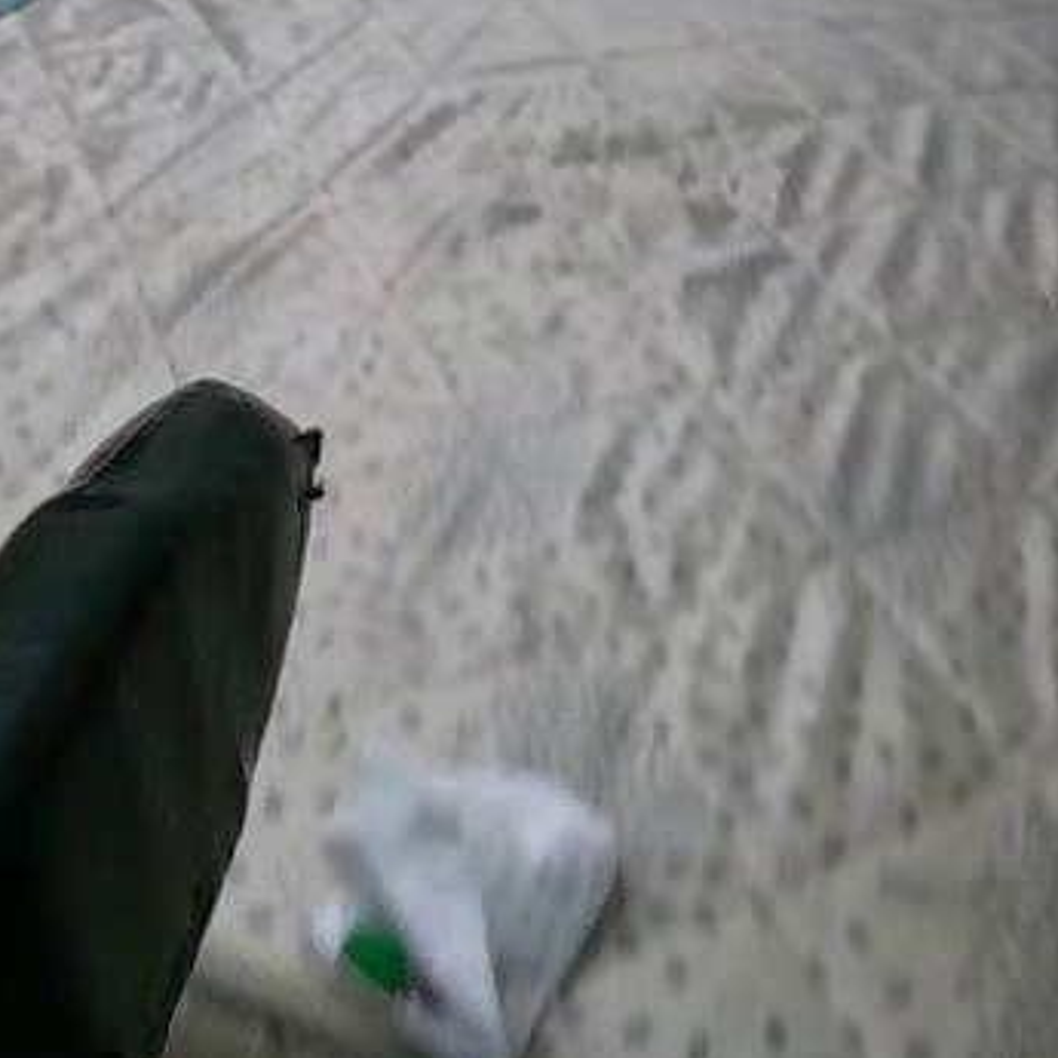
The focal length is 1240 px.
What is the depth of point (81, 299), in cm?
52.3
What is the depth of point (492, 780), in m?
0.357
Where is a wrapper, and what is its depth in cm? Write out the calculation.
Pixel: (452, 909)
Opposite edges: (328, 835), (571, 965)
Apparent span = sqrt((571 - 328)^2 + (965 - 835)^2) = 276 px
Actual span ≈ 7.2 cm
Depth = focal length * actual span / apparent span = 1240 * 7.2 / 276 = 32.3 cm
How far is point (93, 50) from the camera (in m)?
0.689
